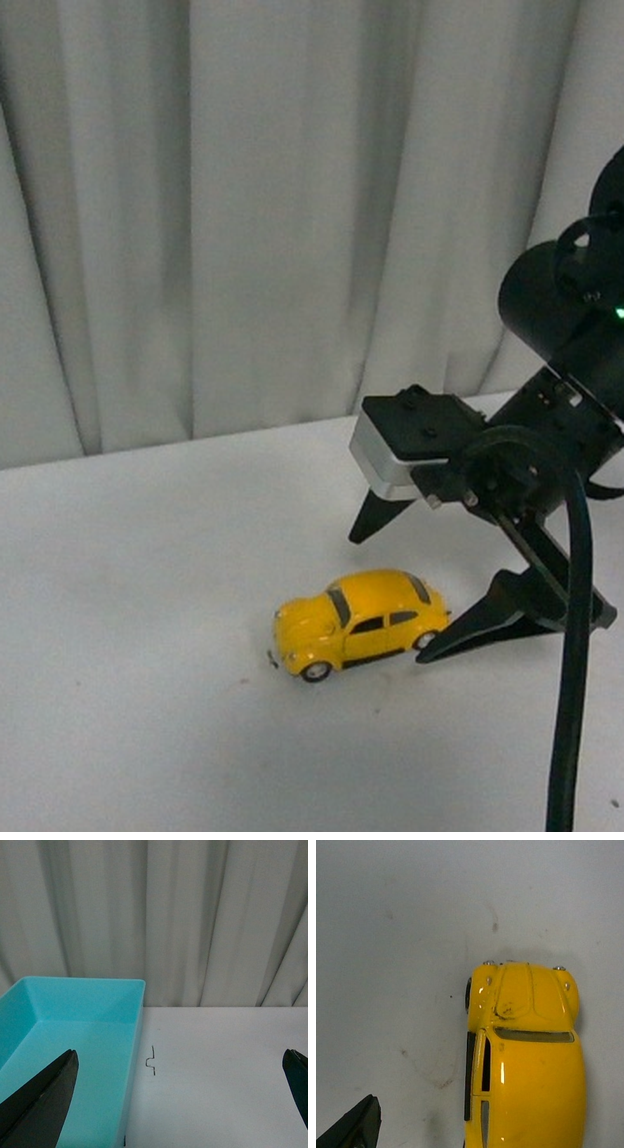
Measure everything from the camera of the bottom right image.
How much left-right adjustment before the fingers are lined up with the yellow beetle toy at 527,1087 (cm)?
Right: 1.1 centimetres.
